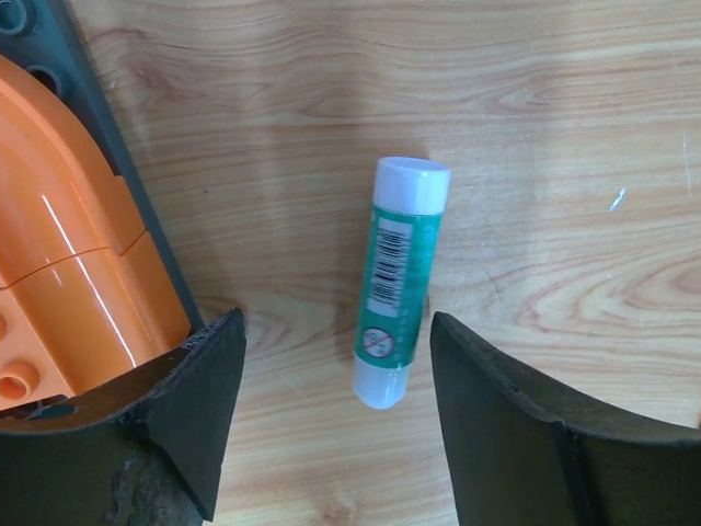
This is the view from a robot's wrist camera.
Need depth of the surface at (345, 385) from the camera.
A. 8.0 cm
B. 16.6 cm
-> B.
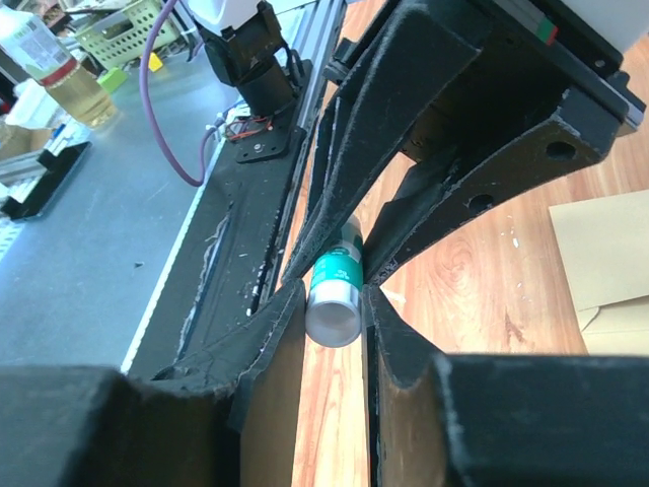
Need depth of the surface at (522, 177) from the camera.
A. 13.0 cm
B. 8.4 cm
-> A.
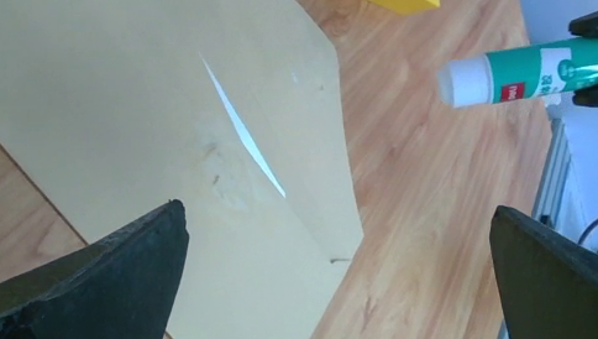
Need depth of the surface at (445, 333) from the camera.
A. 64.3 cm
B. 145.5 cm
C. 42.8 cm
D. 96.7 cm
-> C.
